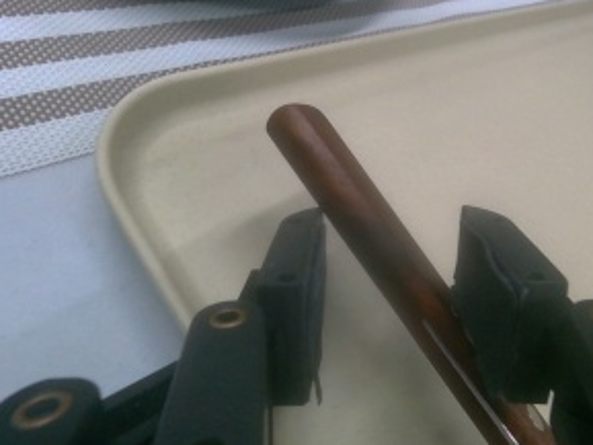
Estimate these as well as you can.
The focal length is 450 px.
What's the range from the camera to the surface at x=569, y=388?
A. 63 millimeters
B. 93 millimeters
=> A
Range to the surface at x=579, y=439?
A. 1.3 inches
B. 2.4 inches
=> B
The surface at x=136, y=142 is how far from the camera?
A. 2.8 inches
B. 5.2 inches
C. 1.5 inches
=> B
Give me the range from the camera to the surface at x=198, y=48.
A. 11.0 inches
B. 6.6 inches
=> B
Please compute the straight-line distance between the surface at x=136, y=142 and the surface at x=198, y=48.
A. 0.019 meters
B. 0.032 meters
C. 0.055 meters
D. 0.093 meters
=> C
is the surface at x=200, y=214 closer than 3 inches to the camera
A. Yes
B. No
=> B
